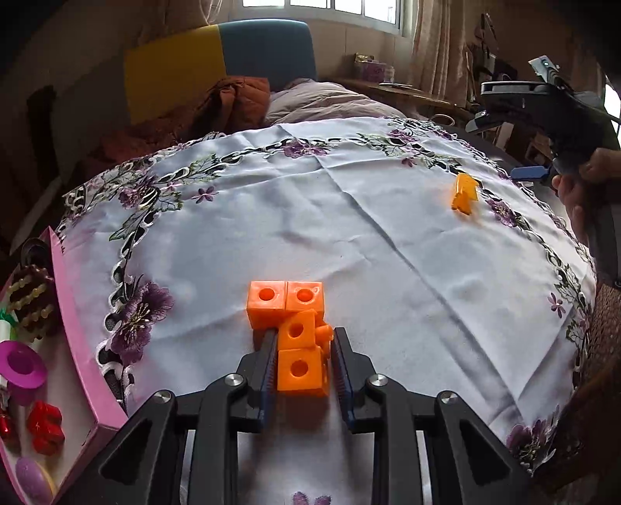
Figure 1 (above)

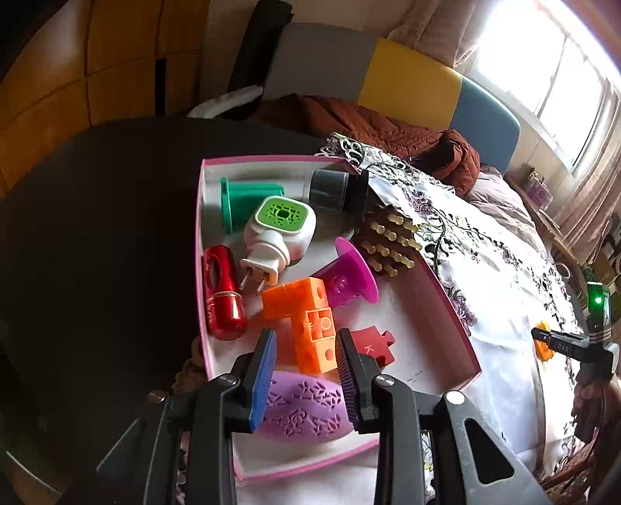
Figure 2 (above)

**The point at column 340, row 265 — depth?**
The depth is 164 millimeters.

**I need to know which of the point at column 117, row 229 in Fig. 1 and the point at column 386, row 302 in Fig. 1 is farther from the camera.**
My answer is the point at column 117, row 229 in Fig. 1.

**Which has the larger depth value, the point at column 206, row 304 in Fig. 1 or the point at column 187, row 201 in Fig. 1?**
I'd go with the point at column 187, row 201 in Fig. 1.

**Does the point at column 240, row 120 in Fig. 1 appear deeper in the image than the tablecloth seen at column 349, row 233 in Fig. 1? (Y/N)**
Y

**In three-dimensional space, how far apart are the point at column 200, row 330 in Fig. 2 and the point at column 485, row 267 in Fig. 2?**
It's about 378 millimeters.

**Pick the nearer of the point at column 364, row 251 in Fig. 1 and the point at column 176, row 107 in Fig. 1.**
It's the point at column 364, row 251 in Fig. 1.

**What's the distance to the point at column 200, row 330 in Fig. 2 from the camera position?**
It's 126 millimeters away.

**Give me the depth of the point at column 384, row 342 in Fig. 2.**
Roughly 160 millimeters from the viewpoint.

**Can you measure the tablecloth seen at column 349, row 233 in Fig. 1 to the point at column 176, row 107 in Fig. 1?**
I'd say 793 millimeters.

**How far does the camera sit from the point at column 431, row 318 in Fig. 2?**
The depth is 194 millimeters.

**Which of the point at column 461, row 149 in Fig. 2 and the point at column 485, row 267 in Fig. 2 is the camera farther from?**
I think the point at column 461, row 149 in Fig. 2.

